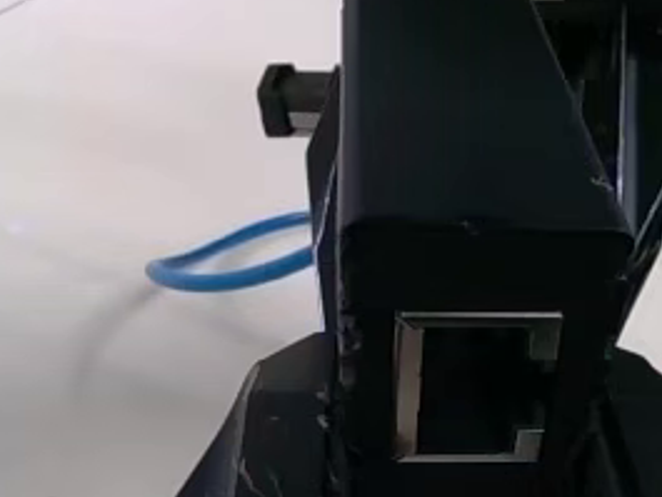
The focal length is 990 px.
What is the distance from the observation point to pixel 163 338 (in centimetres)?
32.0

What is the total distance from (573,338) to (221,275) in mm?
282

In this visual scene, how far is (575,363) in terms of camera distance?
0.074 m

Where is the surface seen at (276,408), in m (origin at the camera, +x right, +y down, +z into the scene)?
(-0.004, 0.013, 0.080)

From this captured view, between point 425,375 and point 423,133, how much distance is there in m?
0.020

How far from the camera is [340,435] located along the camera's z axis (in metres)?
0.077

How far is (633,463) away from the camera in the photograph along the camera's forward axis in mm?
73

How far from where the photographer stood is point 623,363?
3.36 inches

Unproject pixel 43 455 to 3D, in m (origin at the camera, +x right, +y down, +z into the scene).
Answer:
(-0.078, 0.056, 0.265)

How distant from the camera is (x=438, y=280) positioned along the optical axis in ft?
0.236

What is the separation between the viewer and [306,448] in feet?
0.249

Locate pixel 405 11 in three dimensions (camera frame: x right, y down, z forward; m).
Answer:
(0.008, -0.025, 0.107)

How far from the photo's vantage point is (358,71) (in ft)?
0.303

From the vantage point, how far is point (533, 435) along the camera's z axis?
0.076m
